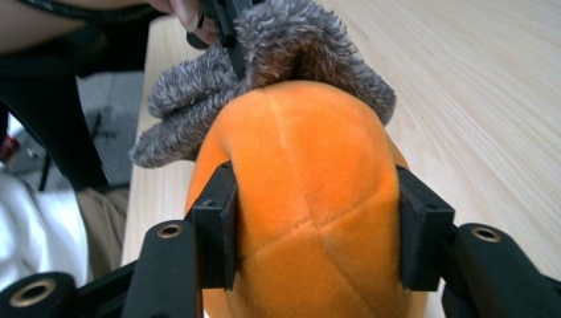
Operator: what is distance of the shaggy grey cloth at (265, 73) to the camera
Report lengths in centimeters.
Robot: Its depth is about 11.4 cm.
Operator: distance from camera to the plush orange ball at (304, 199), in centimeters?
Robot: It's roughly 7.5 cm from the lens.
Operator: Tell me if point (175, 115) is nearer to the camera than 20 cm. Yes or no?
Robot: Yes
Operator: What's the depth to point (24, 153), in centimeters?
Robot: I'd estimate 121.8 cm.
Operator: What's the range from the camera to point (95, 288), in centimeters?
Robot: Maybe 6.1 cm.
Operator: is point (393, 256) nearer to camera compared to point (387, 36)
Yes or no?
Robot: Yes
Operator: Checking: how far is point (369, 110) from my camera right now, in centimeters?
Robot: 9.5 cm.
